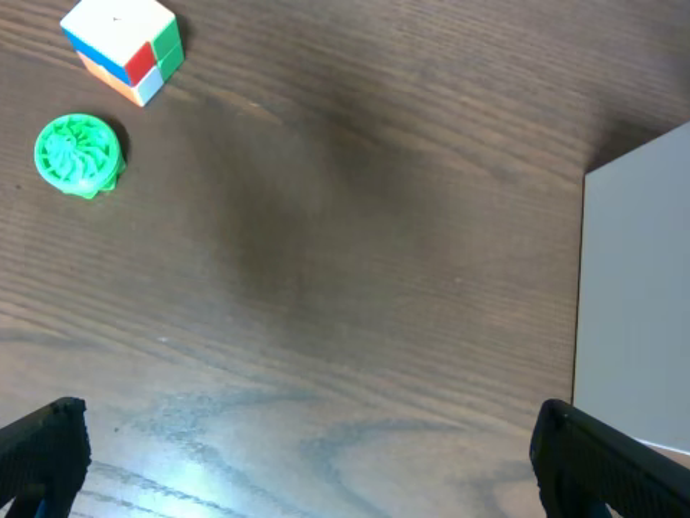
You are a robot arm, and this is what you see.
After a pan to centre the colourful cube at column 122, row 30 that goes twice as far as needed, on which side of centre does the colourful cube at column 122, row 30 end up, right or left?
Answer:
right
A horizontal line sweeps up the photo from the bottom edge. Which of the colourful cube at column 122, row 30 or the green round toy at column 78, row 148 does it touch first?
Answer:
the green round toy
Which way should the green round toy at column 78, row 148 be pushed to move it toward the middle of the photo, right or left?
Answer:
right
